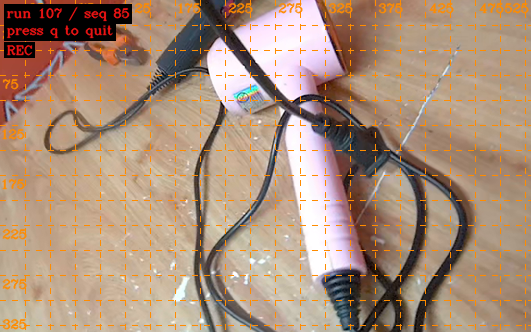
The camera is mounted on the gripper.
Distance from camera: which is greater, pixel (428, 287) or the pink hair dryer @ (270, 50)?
pink hair dryer @ (270, 50)
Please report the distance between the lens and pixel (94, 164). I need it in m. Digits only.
0.488
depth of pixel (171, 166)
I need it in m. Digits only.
0.429
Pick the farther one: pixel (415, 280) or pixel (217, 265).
pixel (217, 265)
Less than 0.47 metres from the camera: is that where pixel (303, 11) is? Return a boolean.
true
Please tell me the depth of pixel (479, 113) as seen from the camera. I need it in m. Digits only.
0.321
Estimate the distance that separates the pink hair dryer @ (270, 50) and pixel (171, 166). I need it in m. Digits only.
0.154
